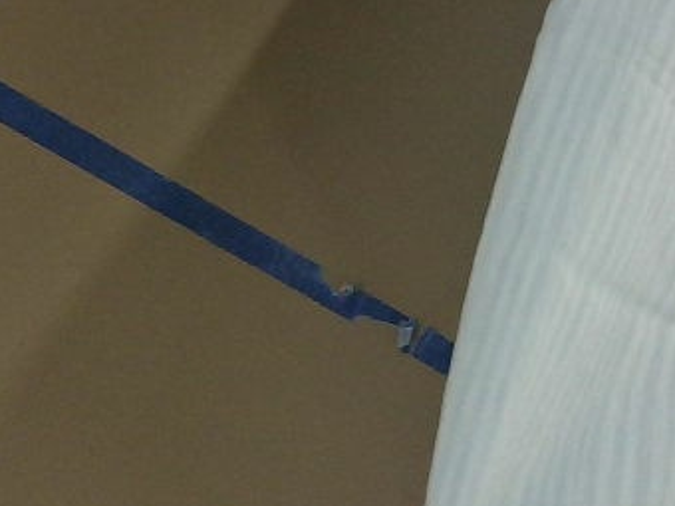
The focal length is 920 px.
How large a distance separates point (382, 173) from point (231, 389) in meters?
0.080

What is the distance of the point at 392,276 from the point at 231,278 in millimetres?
48

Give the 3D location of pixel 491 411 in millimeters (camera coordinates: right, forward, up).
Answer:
(34, 205, -35)

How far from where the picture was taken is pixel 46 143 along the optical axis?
0.842 feet

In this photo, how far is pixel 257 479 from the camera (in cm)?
29.1

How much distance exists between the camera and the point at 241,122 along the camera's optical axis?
26.3cm

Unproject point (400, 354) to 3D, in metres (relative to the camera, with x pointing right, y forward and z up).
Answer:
(0.019, 0.286, -0.031)

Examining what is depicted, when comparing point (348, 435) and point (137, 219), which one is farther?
point (348, 435)

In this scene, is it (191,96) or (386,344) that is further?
(386,344)

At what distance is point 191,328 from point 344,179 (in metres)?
0.063

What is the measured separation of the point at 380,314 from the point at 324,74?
0.244 ft

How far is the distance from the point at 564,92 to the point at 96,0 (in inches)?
5.03

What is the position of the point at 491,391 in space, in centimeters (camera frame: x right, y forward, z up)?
(3.4, 20.4, -3.0)

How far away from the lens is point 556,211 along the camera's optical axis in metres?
0.222

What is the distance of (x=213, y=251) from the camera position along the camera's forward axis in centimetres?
27.1

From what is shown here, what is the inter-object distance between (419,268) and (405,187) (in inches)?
1.01

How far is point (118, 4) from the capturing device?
0.250 meters

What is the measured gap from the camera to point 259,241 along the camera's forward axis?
272mm

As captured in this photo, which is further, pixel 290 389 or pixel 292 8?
pixel 290 389

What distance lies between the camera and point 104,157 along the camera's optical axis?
0.852 feet

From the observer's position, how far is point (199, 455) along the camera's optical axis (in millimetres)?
287
